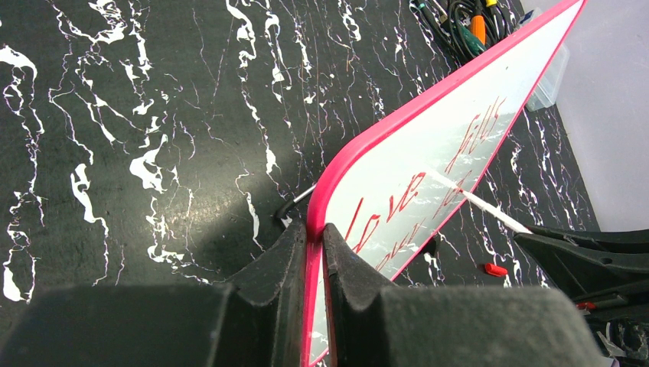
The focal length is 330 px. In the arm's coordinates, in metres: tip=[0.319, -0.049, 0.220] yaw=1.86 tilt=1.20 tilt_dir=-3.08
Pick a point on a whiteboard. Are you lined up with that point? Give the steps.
Whiteboard: at (379, 198)
Going straight down, the gripper lands at: (212, 252)
Offset right in the image: about 0.043 m
Offset up in the image: about 0.019 m
Image right, in the arm's axes = (cos(yaw), sin(yaw)) = (cos(1.86), sin(1.86)) = (-0.285, 0.958)
Image up, in the arm's axes = (-sin(yaw), cos(yaw)) = (-0.958, -0.285)
Move = offset right * image right + offset up * image up = 0.043 * (-0.285, 0.958) + 0.019 * (-0.958, -0.285) = (-0.030, 0.036) m
New position = tip + move = (0.319, -0.049) + (-0.030, 0.036) = (0.289, -0.013) m
Length of the move = sqrt((-0.030)^2 + 0.036^2) = 0.047 m
Lined up (within 0.02 m)? 0.047 >= 0.02, so no
